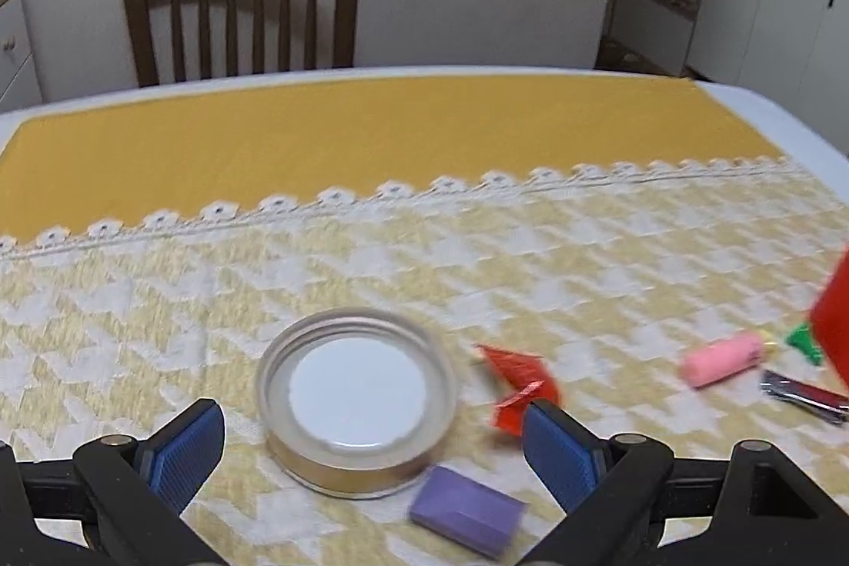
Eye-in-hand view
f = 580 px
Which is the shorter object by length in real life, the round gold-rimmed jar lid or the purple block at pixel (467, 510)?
the purple block

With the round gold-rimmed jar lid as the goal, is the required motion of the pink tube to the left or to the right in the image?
left

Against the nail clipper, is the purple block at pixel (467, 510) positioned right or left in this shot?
left

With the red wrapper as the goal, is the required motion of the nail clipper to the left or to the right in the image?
left

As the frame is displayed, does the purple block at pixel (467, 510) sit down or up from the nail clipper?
down

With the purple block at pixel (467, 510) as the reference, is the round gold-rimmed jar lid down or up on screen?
up

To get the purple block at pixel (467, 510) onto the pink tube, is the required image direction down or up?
up

